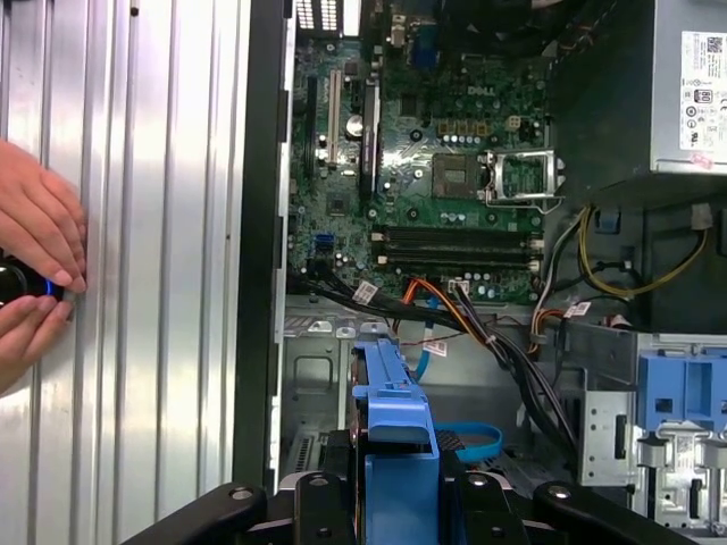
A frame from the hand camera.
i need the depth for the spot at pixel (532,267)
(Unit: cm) Roughly 42 cm.
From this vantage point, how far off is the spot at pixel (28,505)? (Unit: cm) The camera is 43 cm from the spot at pixel (28,505).
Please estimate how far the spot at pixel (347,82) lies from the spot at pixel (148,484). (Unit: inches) I get 17 in.
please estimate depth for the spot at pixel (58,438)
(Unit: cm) It's roughly 43 cm from the lens.
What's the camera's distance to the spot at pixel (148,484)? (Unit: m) The camera is 0.43 m from the spot at pixel (148,484).
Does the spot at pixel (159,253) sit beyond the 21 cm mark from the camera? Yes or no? Yes.
